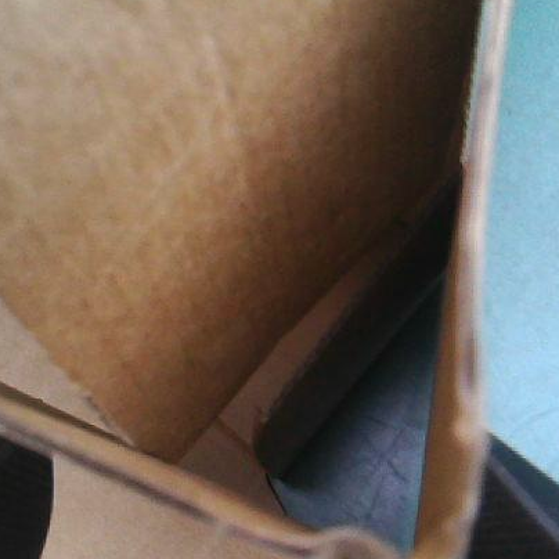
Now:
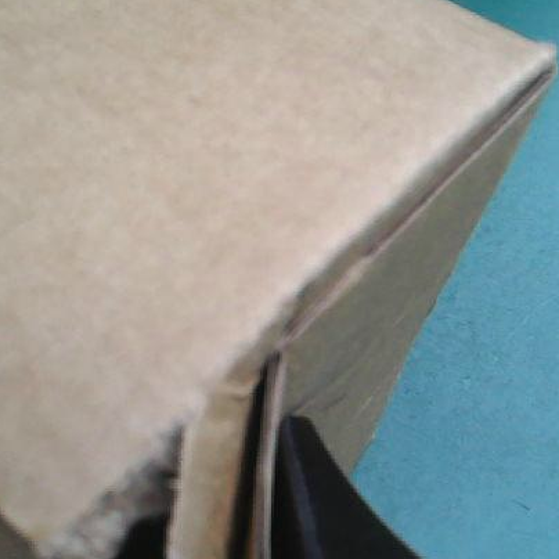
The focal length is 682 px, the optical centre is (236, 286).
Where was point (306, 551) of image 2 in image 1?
on the gripper
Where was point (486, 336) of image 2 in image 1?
out of view
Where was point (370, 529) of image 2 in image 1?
on the gripper
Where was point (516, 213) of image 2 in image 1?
out of view
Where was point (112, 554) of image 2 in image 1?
on the gripper
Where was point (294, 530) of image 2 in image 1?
on the gripper
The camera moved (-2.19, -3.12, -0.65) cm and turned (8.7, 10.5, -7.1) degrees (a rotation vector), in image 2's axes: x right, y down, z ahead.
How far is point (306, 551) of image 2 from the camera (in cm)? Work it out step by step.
Match in image 1: it moves with the camera, so can't triangulate
Depth by eye ≈ 7.8 cm
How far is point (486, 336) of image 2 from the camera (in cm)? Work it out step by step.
Match in image 1: out of view, so can't triangulate
Depth by eye ≈ 28.1 cm
